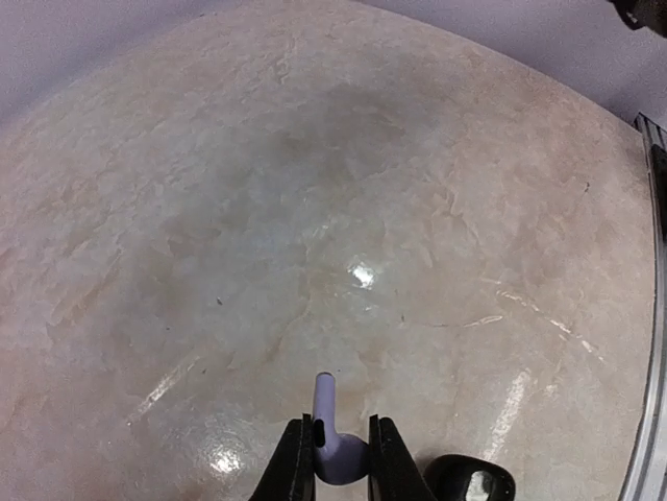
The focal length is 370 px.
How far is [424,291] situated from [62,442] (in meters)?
0.251

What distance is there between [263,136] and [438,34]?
0.371 m

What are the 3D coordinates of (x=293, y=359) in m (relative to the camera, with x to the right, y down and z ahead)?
(-0.024, 0.062, 0.204)

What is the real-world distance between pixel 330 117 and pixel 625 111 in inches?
21.25

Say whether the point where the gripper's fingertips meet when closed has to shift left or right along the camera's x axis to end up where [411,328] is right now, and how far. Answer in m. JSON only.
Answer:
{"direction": "right", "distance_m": 0.046}

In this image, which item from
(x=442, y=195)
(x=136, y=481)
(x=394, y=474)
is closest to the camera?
(x=394, y=474)

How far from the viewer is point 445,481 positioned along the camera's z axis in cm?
15.2

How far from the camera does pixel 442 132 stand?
1.104ft

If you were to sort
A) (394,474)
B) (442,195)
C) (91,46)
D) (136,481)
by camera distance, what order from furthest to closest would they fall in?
(91,46) > (442,195) > (136,481) > (394,474)

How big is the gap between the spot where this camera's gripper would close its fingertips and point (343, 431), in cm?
9.9

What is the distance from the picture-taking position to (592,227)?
0.283 m

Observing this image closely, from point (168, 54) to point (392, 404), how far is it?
483 mm

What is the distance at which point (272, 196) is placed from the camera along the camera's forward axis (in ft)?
0.894

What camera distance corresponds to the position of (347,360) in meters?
0.206

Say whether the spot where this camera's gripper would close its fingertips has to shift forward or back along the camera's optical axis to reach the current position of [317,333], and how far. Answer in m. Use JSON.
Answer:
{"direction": "forward", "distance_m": 0.120}

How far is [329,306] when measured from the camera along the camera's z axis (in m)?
0.225

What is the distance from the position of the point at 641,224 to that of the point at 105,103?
23.78 inches

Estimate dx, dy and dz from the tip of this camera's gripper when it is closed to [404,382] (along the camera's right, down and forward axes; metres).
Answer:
(0.039, 0.024, 0.106)

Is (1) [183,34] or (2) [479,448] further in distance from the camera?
(1) [183,34]

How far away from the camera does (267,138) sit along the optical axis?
312mm

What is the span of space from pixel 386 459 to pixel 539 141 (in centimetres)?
38.7

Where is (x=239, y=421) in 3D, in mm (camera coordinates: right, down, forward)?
(-52, 92, 181)

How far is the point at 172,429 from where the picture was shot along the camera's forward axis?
0.570ft

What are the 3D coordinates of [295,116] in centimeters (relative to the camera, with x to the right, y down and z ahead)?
(-3.7, -12.8, 33.3)

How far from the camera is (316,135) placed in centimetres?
31.8

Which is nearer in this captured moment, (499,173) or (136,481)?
(136,481)

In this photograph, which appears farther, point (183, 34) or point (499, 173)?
point (183, 34)
